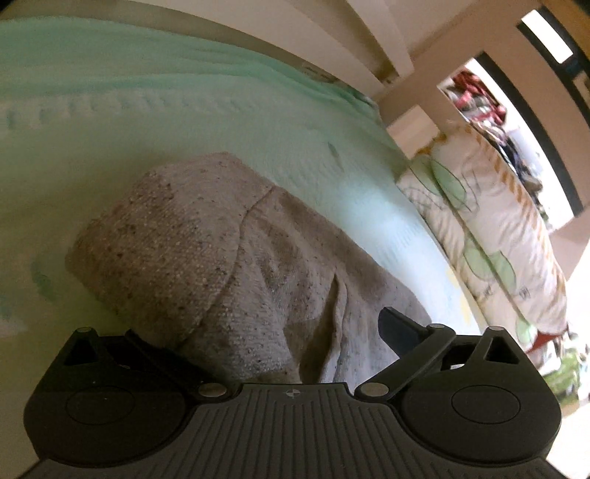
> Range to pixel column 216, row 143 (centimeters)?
21.5
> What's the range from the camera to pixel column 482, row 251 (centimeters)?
52.4
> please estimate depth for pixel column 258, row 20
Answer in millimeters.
269
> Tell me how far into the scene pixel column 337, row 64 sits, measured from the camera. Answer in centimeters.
48.0
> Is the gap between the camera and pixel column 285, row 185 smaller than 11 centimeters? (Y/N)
N
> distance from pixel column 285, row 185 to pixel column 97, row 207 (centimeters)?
17.1
